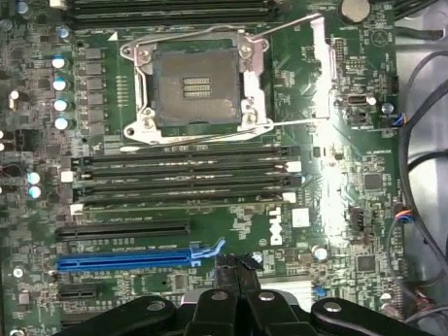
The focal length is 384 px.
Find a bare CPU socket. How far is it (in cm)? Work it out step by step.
Location: (194, 88)
Endpoints: (154, 89), (240, 85)
Size in pixels = sqrt((240 - 154)^2 + (89 - 85)^2) = 86 px
Physical size: about 5.9 cm
Distance from the camera = focal length * physical size / size in pixels = 384 * 5.9 / 86 = 26.3 cm
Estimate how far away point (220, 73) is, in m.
0.26
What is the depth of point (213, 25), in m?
0.27
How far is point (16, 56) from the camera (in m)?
0.26
